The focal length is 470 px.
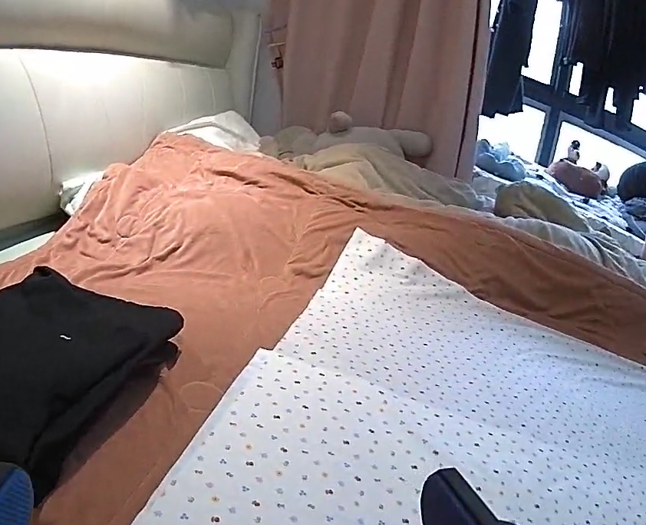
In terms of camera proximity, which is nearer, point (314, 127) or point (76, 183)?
point (76, 183)

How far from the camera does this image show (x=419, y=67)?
5.684 ft

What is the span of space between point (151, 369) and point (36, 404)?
19.1 centimetres

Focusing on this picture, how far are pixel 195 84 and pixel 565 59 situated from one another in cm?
206.0

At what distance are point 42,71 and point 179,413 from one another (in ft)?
2.54

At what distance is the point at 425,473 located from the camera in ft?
1.60

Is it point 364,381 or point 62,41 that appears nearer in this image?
point 364,381

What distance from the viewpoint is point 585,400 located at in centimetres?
75.7

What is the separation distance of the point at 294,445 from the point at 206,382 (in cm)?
14.2

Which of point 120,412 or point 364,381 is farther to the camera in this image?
point 364,381

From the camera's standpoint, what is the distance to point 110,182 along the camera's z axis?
3.070 feet

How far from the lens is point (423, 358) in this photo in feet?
2.48

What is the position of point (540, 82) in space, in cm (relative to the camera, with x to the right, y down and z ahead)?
(131.1, -107.4, 242.8)

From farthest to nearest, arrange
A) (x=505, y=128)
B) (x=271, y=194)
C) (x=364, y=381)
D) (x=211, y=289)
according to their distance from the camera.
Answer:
(x=505, y=128) → (x=271, y=194) → (x=211, y=289) → (x=364, y=381)

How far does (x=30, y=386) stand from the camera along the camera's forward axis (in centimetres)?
37.4

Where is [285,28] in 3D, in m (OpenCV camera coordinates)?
(-0.106, -0.966, 1.771)

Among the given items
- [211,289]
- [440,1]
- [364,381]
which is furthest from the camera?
[440,1]

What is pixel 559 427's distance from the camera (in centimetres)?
65.1

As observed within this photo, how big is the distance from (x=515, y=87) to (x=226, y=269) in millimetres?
1826

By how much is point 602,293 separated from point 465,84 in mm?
966

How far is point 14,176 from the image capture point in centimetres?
75.5

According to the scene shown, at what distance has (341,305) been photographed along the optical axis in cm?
87.0

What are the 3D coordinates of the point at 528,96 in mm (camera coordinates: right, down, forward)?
(1241, -993, 2478)
